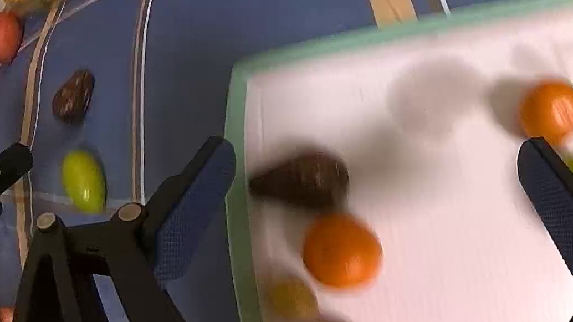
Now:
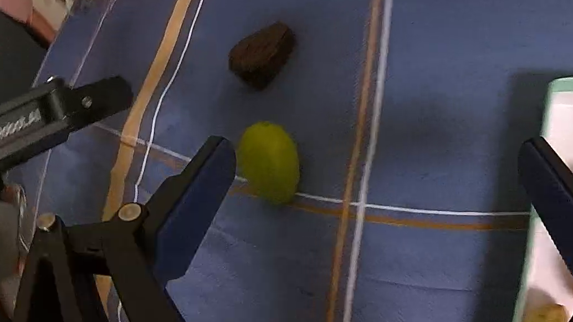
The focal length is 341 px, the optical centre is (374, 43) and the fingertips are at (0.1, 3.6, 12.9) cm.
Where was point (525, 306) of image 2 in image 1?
[267, 282]
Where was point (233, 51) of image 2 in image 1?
[53, 103]
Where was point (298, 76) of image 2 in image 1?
[98, 109]
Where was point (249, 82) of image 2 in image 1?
[73, 124]
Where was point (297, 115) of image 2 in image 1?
[100, 141]
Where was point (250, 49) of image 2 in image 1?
[63, 98]
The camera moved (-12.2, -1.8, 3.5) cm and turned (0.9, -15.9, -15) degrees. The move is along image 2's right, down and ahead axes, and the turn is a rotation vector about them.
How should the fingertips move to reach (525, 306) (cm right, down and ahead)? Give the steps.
Match in image 1: (267, 282)
Lens distortion: too large to triangulate
Depth by eye ~ 12.2 cm
Right of the camera ~ 7.7 cm
Down from the camera ~ 13.5 cm
Offset = (right, down, depth) - fingertips = (7.7, 13.5, 12.2) - (0.1, 3.6, 12.9) = (7.6, 9.9, -0.7) cm
Would closing now pinch that exact spot? no
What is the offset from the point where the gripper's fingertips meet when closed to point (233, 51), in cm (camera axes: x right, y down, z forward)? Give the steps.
Match in image 1: (53, 103)
Lens distortion: too large to triangulate
Depth by eye ~ 23.2 cm
Right of the camera ~ -10.2 cm
Down from the camera ~ 0.6 cm
Offset = (right, down, depth) - fingertips = (-10.2, 0.6, 23.2) - (0.1, 3.6, 12.9) = (-10.3, -3.0, 10.3) cm
Would closing now pinch that exact spot? no
